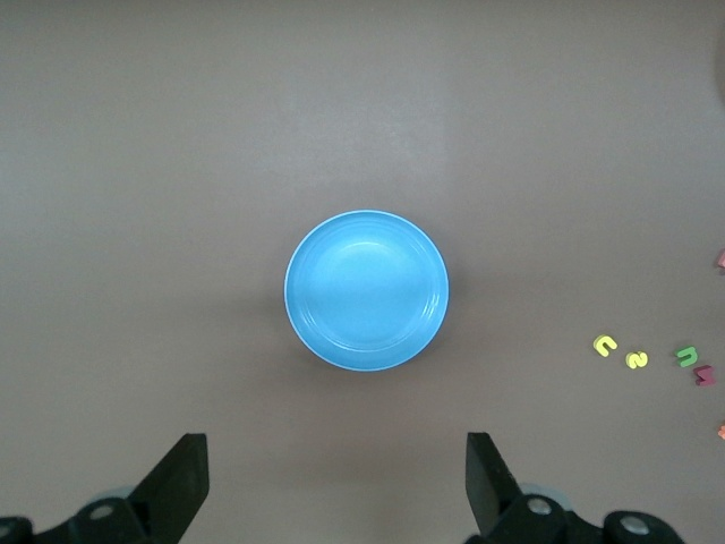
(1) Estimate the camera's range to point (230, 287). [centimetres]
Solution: The depth is 54.9 centimetres.
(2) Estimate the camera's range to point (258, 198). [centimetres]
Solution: The depth is 53.3 centimetres.
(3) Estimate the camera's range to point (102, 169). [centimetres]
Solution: The depth is 52.3 centimetres.
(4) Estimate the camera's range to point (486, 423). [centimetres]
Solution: The depth is 58.4 centimetres.
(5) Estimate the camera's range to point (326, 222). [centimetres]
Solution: The depth is 51.5 centimetres.
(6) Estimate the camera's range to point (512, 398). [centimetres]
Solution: The depth is 57.9 centimetres.
